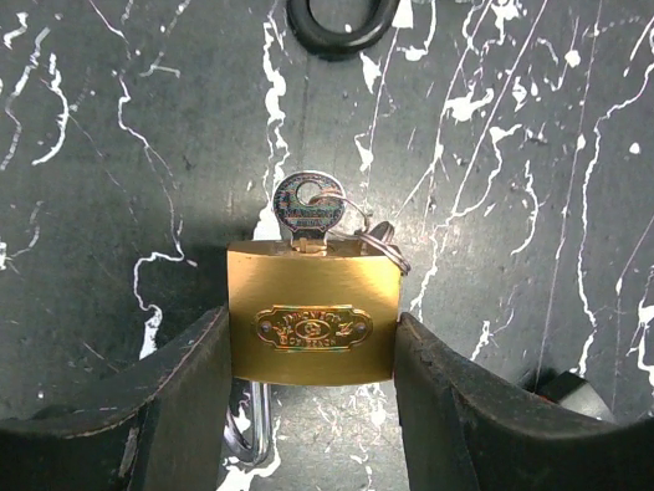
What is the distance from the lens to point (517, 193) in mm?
207

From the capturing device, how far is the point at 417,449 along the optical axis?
0.316 ft

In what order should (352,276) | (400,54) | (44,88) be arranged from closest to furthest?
(352,276) < (44,88) < (400,54)

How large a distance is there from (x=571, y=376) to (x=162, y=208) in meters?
0.176

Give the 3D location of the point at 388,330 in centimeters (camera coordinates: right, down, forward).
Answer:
(1.7, 2.3, 13.5)

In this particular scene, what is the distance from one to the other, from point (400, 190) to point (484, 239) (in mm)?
41

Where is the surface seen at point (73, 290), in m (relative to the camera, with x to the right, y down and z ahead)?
(-0.093, 0.016, 0.177)

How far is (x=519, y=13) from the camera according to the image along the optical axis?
20.8 centimetres

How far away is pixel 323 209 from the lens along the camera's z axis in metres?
0.132

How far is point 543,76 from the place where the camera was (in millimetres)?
210

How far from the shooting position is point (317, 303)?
0.130 metres

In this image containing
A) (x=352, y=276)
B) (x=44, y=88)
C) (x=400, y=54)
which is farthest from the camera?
(x=400, y=54)

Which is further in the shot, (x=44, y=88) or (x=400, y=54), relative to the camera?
(x=400, y=54)

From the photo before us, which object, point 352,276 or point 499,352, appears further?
point 499,352

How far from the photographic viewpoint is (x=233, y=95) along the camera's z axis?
18.7cm

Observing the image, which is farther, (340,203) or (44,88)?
(44,88)

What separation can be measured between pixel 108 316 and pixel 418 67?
0.509 feet

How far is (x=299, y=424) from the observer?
7.53 inches

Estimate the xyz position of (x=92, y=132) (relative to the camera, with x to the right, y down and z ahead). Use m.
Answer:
(-0.086, -0.042, 0.178)

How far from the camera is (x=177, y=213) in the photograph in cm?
18.3

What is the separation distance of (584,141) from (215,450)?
19.5cm

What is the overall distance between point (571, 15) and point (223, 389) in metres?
0.210
